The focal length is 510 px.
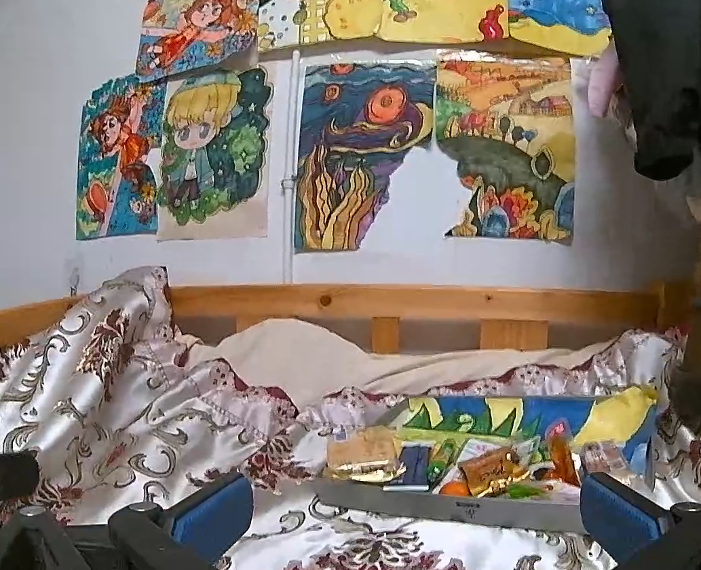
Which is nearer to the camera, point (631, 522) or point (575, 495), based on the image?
point (631, 522)

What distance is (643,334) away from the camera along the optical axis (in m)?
0.660

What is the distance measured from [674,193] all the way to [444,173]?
41.6cm

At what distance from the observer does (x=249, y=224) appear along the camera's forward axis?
0.993m

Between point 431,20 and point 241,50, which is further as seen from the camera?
point 241,50

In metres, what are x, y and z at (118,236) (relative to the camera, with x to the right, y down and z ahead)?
(-0.523, -0.121, 1.060)

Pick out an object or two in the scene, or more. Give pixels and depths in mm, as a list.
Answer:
- grey tray (452, 505): 439 mm
- light wooden bed rail (411, 301): 875 mm
- golden-brown packet (364, 454): 528 mm

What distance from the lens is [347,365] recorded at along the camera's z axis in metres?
0.828

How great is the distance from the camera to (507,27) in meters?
0.858

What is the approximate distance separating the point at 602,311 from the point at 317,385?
0.502 m

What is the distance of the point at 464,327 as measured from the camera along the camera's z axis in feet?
2.832

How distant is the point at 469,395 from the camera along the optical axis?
0.716 meters

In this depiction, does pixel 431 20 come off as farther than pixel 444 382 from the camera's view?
Yes

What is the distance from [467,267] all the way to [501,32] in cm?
46.7

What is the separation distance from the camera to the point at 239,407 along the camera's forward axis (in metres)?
0.714

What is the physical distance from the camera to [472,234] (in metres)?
0.909

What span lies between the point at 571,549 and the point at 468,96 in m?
0.791

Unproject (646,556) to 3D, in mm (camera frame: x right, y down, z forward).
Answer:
(45, 41, 60)
